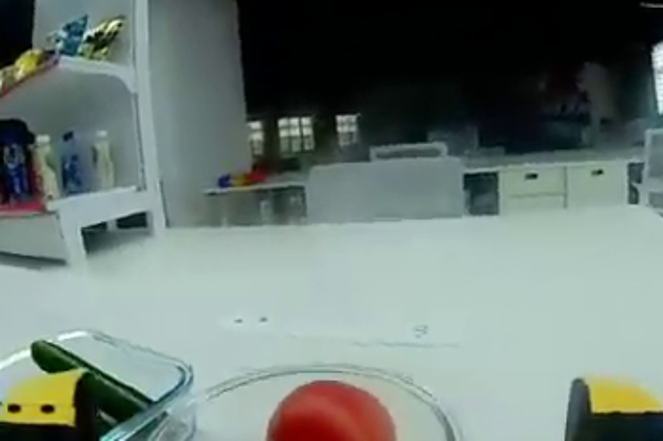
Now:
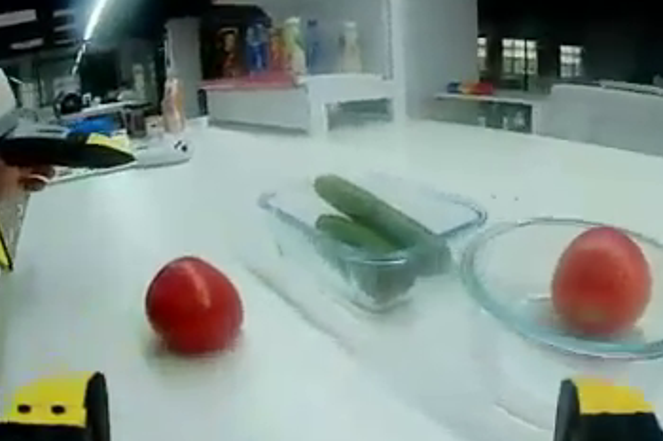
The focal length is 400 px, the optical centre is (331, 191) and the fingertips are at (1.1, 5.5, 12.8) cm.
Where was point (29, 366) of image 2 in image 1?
out of view
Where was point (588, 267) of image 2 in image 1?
[300, 438]
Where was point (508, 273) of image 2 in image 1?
[230, 432]
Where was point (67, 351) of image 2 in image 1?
out of view
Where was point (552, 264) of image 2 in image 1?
[264, 433]
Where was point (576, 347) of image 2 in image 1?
out of view
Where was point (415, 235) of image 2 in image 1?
[130, 406]
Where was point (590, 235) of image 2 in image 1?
[298, 396]
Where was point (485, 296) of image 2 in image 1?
out of view
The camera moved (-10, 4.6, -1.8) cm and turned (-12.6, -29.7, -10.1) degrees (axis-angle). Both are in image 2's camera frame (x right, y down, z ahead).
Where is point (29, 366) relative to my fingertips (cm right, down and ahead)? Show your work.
Same point in image 1: out of view, so can't triangulate
Depth by eye ~ 21.1 cm
Right of the camera ~ -22.3 cm
Down from the camera ~ 13.0 cm
From the fingertips = (right, down, depth) - fingertips = (-22.3, 13.0, 21.1) - (1.1, 5.5, 12.8) = (-23.4, 7.5, 8.3) cm
Is that point where the fingertips would close? no
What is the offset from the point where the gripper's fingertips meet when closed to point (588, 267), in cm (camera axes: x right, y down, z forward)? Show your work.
Same point in image 1: (300, 438)
Lens distortion: too large to triangulate
Depth by eye ~ 21.4 cm
Right of the camera ~ 16.4 cm
Down from the camera ~ 4.9 cm
From the fingertips = (right, down, depth) - fingertips = (16.4, 4.9, 21.4) - (1.1, 5.5, 12.8) = (15.3, -0.6, 8.6) cm
Is that point where the fingertips would close? no
